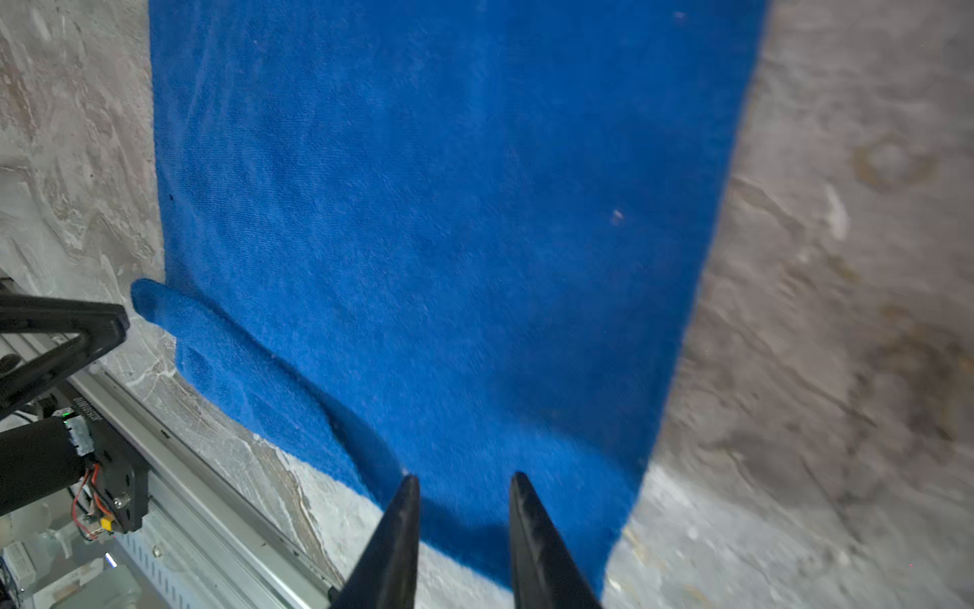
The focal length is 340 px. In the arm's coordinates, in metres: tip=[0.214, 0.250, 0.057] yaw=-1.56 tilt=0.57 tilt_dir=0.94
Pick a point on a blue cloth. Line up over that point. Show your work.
Blue cloth: pixel (441, 176)
Spot straight below the gripper: (508, 428)
Error right in the image ≈ -0.022 m
Error up in the image ≈ 0.086 m
Image right, in the arm's axes = (cos(yaw), sin(yaw)) = (cos(-1.56), sin(-1.56)) = (0.011, -1.000)
Image up, in the arm's axes = (-sin(yaw), cos(yaw)) = (1.000, 0.011)
Move = error right × image right + error up × image up = -0.022 × (0.011, -1.000) + 0.086 × (1.000, 0.011) = (0.086, 0.023) m
Target = tip + move = (0.214, 0.250) + (0.086, 0.023) = (0.300, 0.273) m
Length of the move = √(0.086² + 0.023²) = 0.089 m
Lined up before the move (within 0.02 m)? 0.089 ≥ 0.02, so no
